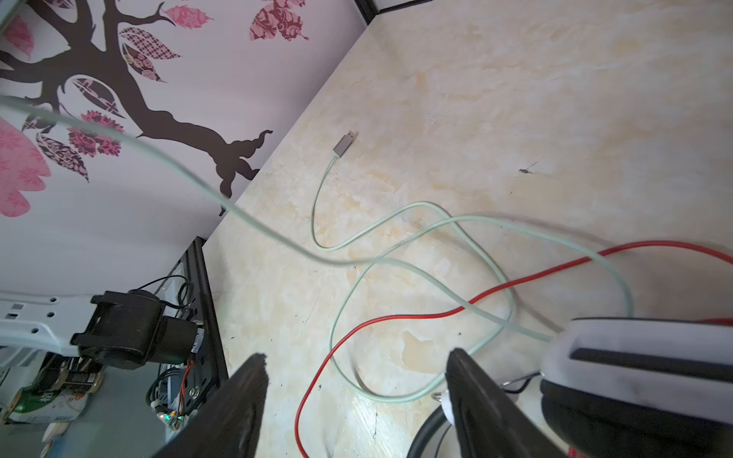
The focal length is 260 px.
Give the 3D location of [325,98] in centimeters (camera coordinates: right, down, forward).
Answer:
(-7.1, -26.1, 60.3)

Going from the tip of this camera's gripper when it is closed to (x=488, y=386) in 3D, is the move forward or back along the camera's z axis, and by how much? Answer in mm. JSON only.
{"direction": "back", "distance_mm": 21}

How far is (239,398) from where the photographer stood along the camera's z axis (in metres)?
0.076

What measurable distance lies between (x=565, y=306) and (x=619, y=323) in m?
0.084

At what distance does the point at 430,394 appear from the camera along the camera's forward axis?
0.699ft

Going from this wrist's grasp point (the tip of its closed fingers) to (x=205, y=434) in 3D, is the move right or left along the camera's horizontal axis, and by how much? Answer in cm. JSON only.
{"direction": "left", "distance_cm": 3.6}

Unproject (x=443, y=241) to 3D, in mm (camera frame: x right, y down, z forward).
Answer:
(92, 23, 268)

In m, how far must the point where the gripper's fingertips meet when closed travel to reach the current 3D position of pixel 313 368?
0.228

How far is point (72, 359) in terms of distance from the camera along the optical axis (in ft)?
1.956

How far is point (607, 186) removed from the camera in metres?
0.207

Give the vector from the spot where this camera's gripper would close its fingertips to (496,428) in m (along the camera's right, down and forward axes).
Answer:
(0.038, 0.001, -0.028)

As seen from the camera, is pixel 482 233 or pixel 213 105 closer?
pixel 482 233

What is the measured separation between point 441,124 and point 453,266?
18.9 cm

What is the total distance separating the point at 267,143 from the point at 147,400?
1.815 feet

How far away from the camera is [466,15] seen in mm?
425

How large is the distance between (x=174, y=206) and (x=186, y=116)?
20.6 centimetres

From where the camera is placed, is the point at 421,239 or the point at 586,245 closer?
the point at 586,245

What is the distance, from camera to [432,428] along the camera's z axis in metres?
0.163

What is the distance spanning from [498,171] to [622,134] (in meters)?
0.094

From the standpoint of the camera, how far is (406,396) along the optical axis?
22.2 cm

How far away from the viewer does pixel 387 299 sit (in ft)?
0.901

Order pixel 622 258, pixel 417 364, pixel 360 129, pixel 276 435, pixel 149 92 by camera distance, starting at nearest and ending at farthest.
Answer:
1. pixel 622 258
2. pixel 417 364
3. pixel 276 435
4. pixel 360 129
5. pixel 149 92

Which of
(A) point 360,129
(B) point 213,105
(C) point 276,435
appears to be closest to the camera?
(C) point 276,435

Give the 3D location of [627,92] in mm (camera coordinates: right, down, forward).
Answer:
(243, -104, 229)

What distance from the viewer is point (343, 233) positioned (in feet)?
1.188

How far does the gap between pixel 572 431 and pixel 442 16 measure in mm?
564

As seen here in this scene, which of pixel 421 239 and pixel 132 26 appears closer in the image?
pixel 421 239
